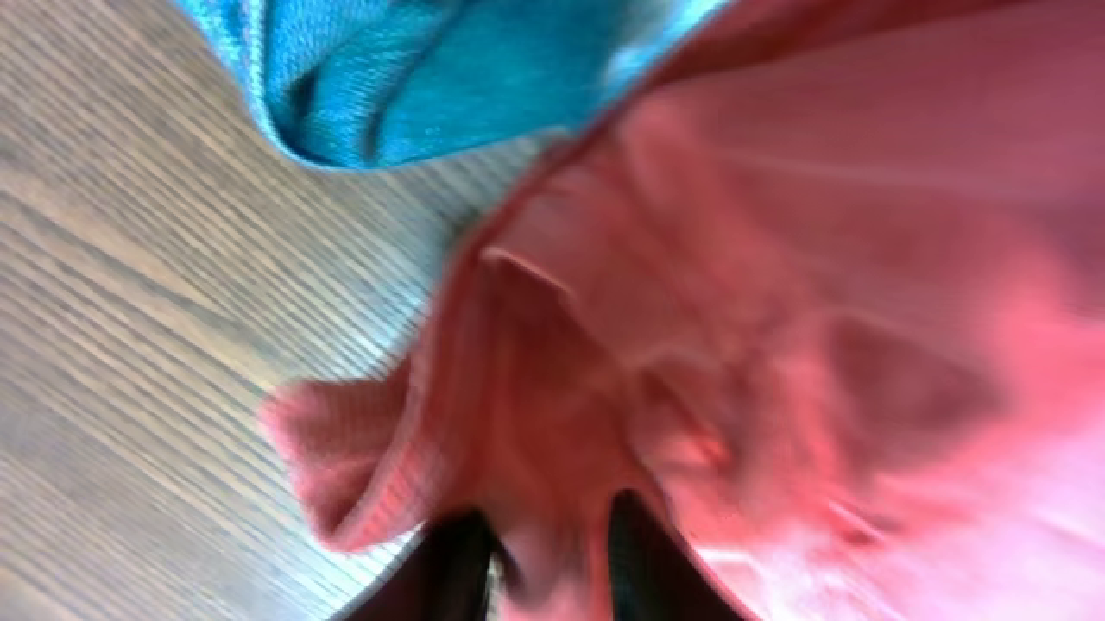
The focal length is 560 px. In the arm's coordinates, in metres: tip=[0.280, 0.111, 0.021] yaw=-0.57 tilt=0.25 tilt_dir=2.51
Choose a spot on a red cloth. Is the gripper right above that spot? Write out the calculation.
Red cloth: at (765, 328)
Spot straight below the gripper: (571, 449)
Offset right in the image ≈ 0.032 m
Offset up in the image ≈ 0.026 m
Image right, in the arm's axes = (cos(yaw), sin(yaw)) = (cos(-0.57), sin(-0.57)) = (0.842, -0.540)
Image up, in the arm's axes = (-sin(yaw), cos(yaw)) = (0.540, 0.842)
Move = offset right × image right + offset up × image up = 0.032 × (0.842, -0.540) + 0.026 × (0.540, 0.842) = (0.041, 0.005) m
New position = tip + move = (0.280, 0.111) + (0.041, 0.005) = (0.321, 0.116) m
Length of the move = √(0.041² + 0.005²) = 0.041 m
Lined up (within 0.02 m)? 0.041 ≥ 0.02, so no
